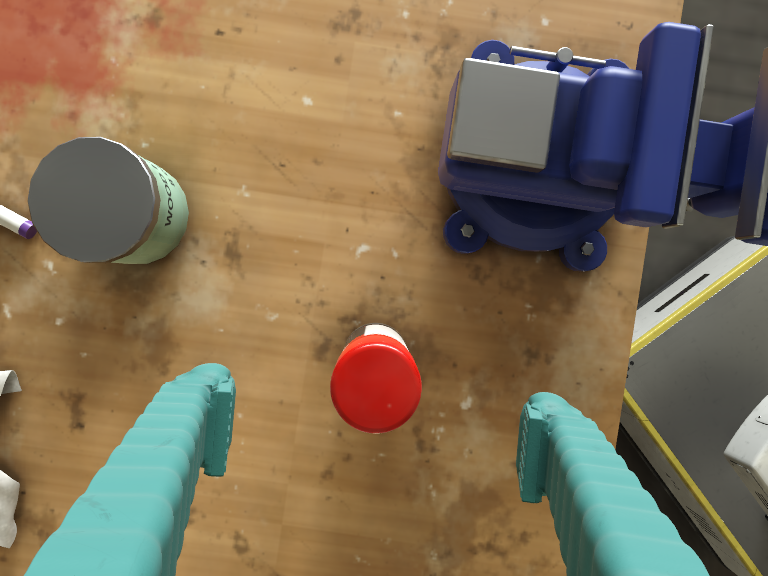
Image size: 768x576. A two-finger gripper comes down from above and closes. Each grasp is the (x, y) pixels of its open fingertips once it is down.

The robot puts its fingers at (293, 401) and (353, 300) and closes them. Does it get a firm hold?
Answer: No

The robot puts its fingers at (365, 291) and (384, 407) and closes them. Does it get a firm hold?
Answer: No

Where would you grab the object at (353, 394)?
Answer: [[319, 382], [432, 380]]

